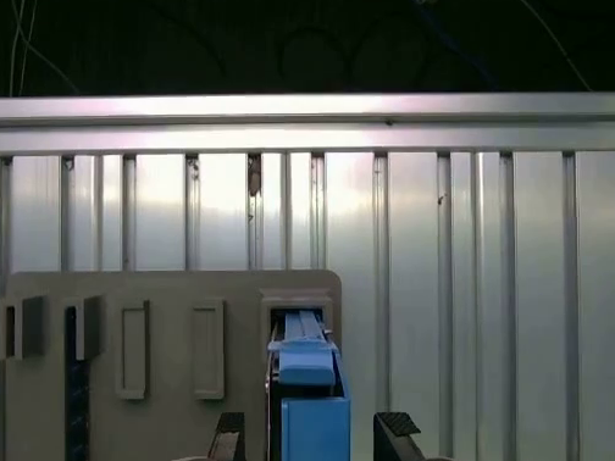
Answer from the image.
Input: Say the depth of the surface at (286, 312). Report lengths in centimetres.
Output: about 26.5 centimeters
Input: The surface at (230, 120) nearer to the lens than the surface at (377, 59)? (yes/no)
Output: yes
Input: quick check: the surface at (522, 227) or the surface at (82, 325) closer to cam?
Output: the surface at (82, 325)
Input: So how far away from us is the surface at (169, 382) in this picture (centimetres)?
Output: about 29.0 centimeters
